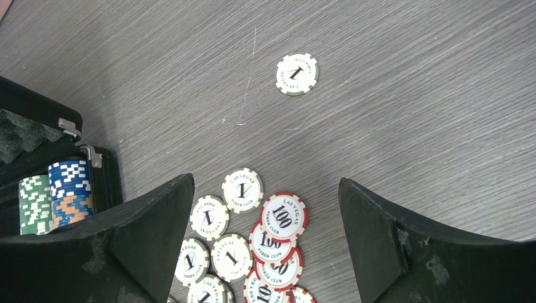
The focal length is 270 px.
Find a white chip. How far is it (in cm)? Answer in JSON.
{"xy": [209, 214], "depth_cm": 24.5}
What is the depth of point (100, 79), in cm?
32.1
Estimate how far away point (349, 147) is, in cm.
21.7
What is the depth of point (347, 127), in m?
0.219
